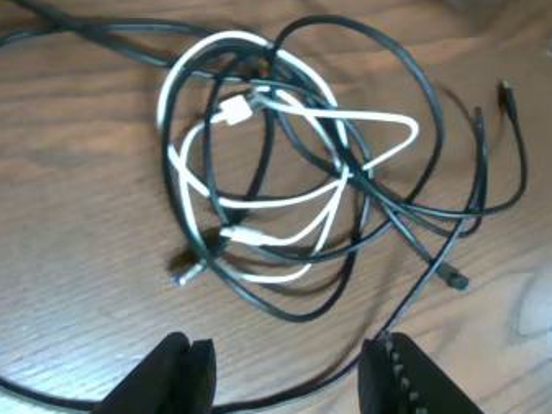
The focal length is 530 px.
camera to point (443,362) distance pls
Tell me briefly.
About 37.6 cm.
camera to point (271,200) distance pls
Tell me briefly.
About 32.0 cm.
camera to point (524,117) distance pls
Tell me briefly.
About 42.4 cm.
